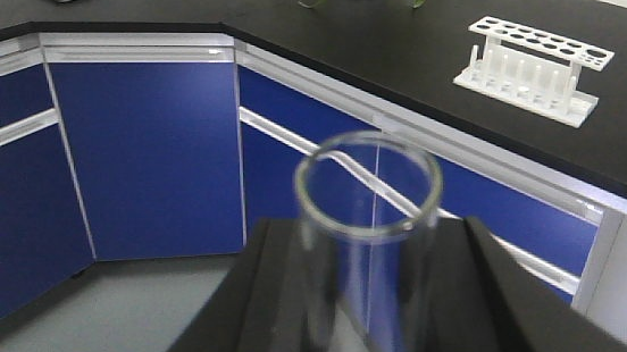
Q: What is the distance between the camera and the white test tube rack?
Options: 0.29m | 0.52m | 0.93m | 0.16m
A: 0.93m
